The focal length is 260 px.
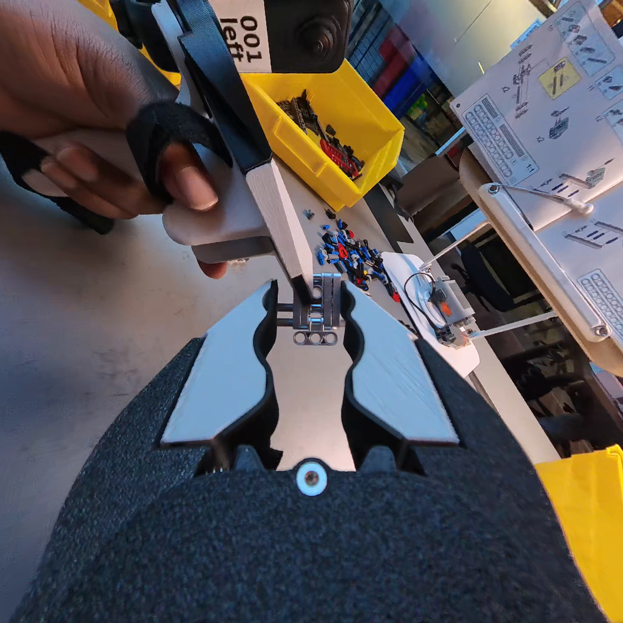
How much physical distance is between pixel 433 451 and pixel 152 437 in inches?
2.62

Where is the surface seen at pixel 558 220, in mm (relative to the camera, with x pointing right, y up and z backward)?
(275, 102, -291)

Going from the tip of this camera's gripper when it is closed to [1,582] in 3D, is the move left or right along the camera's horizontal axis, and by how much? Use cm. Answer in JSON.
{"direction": "left", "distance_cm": 11.4}

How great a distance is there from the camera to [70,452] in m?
0.122

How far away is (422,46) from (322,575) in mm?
5408

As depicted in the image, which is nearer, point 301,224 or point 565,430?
point 301,224

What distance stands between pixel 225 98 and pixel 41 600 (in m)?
0.144

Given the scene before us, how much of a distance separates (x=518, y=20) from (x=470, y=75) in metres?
0.584

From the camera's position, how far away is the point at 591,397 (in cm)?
141.3

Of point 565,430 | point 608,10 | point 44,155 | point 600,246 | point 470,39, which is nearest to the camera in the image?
point 44,155

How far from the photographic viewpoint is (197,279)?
204 mm

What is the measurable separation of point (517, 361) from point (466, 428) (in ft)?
6.627

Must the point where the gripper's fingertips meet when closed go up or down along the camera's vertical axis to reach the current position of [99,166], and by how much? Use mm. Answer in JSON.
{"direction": "up", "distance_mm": 54}

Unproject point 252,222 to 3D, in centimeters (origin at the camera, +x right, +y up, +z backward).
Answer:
(-2.8, 4.2, -12.3)

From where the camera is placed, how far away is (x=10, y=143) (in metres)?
0.128

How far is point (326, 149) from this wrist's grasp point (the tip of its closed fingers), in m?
0.417

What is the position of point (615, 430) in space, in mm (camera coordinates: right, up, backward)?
(1483, -582, -1277)

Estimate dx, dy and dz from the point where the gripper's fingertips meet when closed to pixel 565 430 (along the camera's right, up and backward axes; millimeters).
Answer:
(1676, -802, -1573)

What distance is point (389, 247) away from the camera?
461 millimetres

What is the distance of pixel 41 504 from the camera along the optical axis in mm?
110

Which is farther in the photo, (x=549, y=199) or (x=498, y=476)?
(x=549, y=199)

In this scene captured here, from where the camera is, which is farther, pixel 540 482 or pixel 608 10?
pixel 608 10

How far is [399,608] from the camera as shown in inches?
1.48

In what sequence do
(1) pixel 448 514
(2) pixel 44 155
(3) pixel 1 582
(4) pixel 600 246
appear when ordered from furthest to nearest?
(4) pixel 600 246
(2) pixel 44 155
(3) pixel 1 582
(1) pixel 448 514

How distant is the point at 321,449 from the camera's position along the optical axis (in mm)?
199

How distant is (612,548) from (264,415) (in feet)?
1.093

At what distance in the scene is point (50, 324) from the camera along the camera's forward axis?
0.138 m
